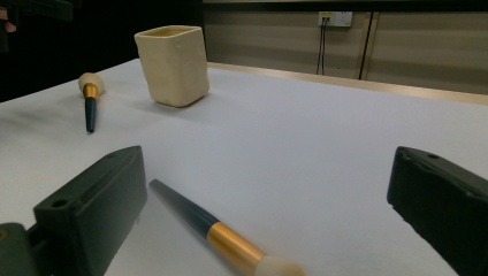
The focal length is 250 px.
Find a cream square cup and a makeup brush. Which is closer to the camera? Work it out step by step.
Cream square cup: pixel (173, 63), depth: about 35.1 cm
Makeup brush: pixel (89, 98), depth: about 40.5 cm
Depths: 35.1 < 40.5
Answer: cream square cup
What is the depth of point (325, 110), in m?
0.35
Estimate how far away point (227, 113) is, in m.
0.37
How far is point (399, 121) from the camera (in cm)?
31.7
